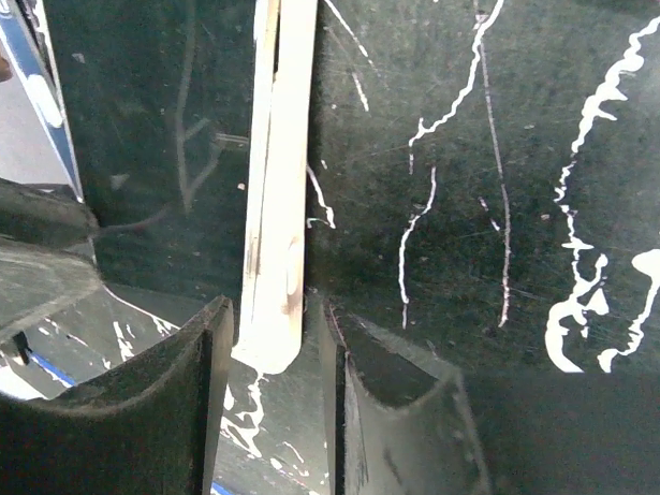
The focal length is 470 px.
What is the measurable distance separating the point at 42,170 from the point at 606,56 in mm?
207

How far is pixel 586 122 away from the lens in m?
0.097

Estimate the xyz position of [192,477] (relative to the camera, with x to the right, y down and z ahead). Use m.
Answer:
(-0.028, 0.047, 0.093)

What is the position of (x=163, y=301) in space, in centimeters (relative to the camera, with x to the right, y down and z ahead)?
(-6.6, 2.1, 18.0)

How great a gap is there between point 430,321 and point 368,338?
0.137ft

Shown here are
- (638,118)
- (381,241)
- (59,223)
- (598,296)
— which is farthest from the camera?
(59,223)

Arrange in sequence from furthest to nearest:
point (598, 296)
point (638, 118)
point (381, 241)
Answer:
point (381, 241) → point (598, 296) → point (638, 118)

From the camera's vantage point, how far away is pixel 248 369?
0.677 feet

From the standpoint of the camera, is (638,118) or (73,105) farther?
(73,105)

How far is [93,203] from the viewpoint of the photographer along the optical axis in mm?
164

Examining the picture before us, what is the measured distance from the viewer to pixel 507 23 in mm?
95

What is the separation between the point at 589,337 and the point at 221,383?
0.319 ft

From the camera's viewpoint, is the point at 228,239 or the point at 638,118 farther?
the point at 228,239

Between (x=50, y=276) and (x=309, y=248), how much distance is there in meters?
0.081

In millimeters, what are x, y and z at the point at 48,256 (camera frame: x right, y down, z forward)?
(-85, 3, 134)

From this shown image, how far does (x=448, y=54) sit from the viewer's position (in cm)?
10.4

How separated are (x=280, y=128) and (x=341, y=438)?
0.258 feet

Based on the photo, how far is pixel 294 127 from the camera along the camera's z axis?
0.408 ft

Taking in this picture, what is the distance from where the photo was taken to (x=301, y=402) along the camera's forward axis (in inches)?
7.79

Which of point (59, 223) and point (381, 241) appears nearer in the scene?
point (381, 241)

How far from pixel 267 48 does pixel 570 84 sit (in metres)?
0.068

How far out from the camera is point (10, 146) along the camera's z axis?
0.658 ft

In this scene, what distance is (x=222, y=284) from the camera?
161 mm
